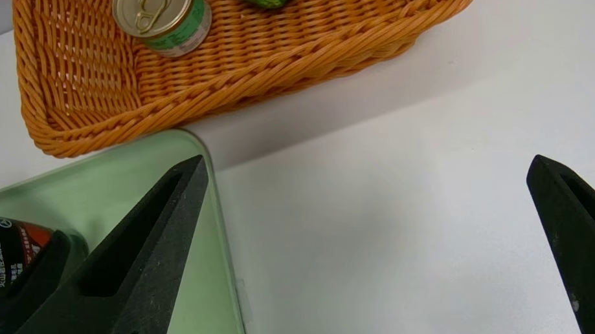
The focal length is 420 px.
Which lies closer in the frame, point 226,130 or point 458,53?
point 458,53

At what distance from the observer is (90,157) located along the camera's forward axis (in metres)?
0.362

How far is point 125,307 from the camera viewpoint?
72mm

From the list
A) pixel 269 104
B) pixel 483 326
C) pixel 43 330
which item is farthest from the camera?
pixel 269 104

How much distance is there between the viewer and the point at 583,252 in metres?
0.084

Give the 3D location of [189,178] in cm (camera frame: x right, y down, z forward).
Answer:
(-2.7, 0.3, 10.7)

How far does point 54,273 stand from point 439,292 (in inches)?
10.50

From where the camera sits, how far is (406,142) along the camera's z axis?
0.299 metres

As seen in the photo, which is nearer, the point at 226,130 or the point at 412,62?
the point at 412,62

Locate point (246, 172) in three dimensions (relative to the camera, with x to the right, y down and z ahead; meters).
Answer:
(-0.039, 0.005, 0.330)

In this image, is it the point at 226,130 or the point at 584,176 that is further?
the point at 226,130

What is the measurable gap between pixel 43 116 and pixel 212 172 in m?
0.115

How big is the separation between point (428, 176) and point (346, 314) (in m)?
0.111

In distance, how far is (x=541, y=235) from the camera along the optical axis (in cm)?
25.6

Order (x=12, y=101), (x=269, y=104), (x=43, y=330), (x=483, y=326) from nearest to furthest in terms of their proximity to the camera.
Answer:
1. (x=43, y=330)
2. (x=483, y=326)
3. (x=269, y=104)
4. (x=12, y=101)

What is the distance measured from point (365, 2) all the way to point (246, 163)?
0.152 m

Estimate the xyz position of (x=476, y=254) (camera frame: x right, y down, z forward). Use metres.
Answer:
(0.118, 0.058, 0.265)

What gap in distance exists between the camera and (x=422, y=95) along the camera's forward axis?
1.000 feet

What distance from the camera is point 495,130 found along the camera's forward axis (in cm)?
28.3

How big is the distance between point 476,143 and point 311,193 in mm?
122

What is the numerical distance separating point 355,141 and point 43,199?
0.892 feet

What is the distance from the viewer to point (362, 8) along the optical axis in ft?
1.053

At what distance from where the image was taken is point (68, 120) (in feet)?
0.958
